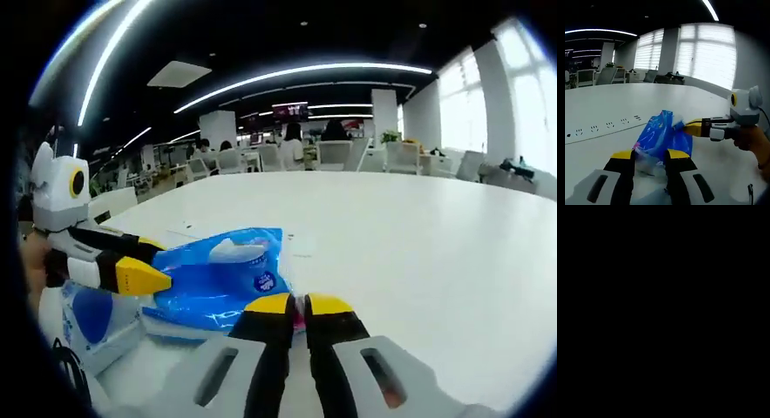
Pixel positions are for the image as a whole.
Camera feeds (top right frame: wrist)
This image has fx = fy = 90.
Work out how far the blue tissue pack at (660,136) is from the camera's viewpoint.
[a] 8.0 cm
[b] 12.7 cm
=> [b]
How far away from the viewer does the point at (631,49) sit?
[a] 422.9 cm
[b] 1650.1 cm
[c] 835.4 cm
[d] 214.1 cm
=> [a]
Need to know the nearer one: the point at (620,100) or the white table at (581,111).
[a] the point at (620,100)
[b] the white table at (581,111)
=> [b]
